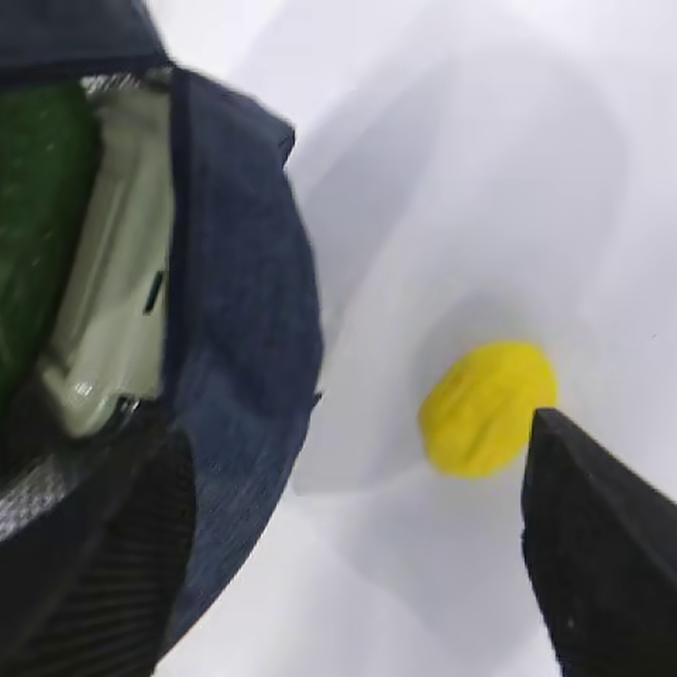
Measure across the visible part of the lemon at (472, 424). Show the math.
True size ≈ 7.8 cm
Edge pixels: (436, 469), (538, 346)
Size in the image = √((538 - 436)² + (469 - 346)²) = 160 px
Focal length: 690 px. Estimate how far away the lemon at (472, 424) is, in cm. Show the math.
Distance = focal length × true size / size in the image = 690 × 7.8 / 160 = 33.6 cm
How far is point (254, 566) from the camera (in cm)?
37.7
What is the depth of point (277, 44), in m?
0.445
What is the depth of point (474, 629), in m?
0.319
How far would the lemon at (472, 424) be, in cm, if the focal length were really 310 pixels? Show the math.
Distance = focal length × true size / size in the image = 310 × 7.8 / 160 = 15.1 cm
